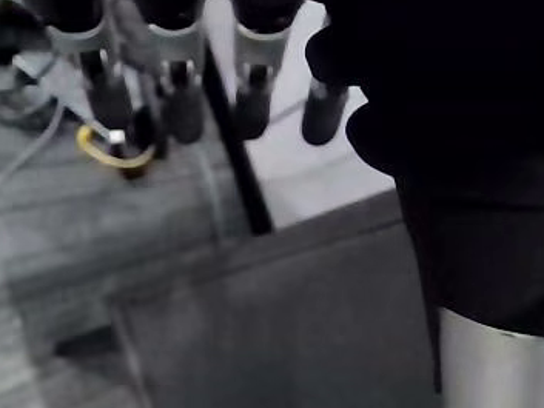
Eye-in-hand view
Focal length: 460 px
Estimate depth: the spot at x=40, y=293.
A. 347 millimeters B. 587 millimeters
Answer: B
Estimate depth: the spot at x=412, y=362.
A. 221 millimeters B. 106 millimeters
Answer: A
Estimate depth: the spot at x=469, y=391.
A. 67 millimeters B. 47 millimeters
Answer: A
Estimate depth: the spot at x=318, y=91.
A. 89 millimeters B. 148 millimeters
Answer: B
